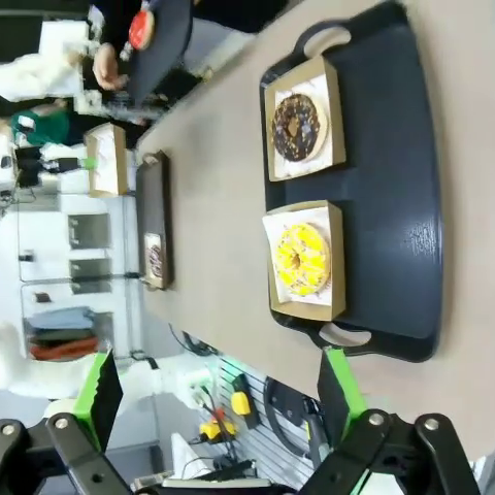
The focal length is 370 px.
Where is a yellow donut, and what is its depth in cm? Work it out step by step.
Pixel: (302, 262)
Edges: (302, 224), (302, 295)
Apparent size = 295 − 224 = 71 px
Actual size ≈ 9.0 cm
Depth = focal length × actual size ÷ apparent size = 370 × 9.0 ÷ 71 = 46.9 cm
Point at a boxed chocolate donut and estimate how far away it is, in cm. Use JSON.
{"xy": [302, 100], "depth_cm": 44.2}
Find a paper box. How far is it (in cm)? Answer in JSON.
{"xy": [104, 141], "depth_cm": 73.1}
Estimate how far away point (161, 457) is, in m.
4.386
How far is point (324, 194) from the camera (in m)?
0.467
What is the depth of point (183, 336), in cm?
118.9
